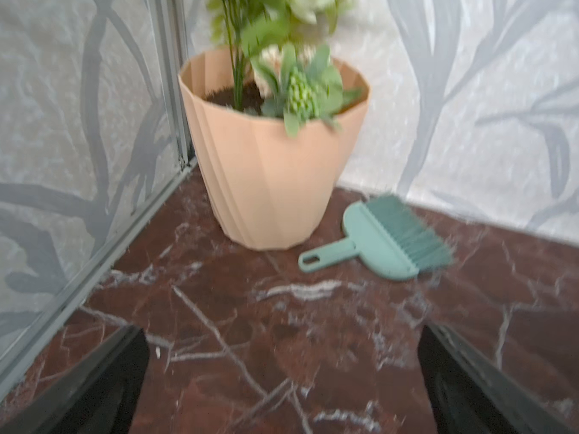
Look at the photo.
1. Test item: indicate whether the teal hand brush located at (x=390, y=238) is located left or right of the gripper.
right
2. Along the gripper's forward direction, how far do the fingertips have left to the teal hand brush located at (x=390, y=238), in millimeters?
around 241 millimeters
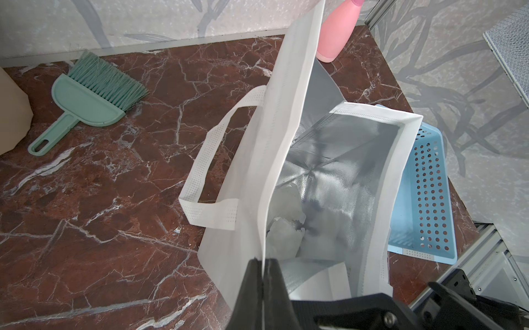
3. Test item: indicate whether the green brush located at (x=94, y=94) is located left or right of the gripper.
left
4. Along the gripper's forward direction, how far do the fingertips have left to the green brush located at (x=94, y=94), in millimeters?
around 297 millimeters
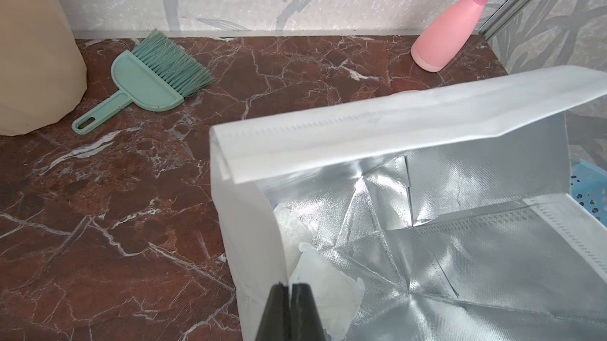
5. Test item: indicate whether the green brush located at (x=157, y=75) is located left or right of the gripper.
left
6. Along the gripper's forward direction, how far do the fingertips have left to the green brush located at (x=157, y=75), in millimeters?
around 336 millimeters
